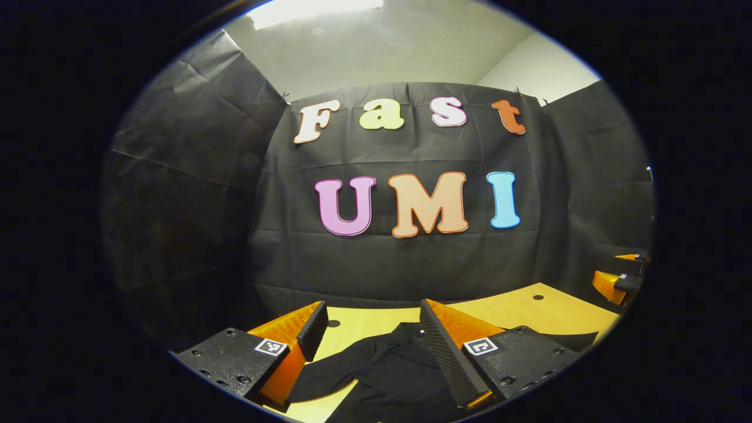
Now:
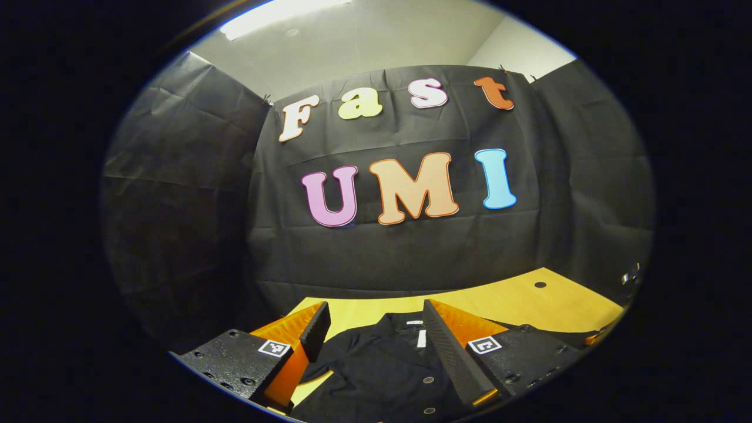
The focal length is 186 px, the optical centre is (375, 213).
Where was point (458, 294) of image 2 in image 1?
[462, 305]
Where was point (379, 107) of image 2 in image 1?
[401, 120]
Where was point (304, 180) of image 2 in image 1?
[318, 185]
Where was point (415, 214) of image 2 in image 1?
[427, 229]
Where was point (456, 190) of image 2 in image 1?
[467, 208]
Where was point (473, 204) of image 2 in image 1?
[481, 222]
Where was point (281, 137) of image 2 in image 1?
[296, 139]
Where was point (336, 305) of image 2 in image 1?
[345, 313]
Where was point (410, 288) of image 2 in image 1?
[416, 299]
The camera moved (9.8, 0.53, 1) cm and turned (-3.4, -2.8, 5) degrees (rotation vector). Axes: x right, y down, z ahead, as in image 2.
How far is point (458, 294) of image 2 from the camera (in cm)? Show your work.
In image 1: (462, 305)
Lens distortion: too large to triangulate
Estimated depth ≈ 55.9 cm
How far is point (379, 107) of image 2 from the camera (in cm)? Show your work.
In image 1: (401, 120)
Lens distortion: too large to triangulate
Estimated depth ≈ 77.6 cm
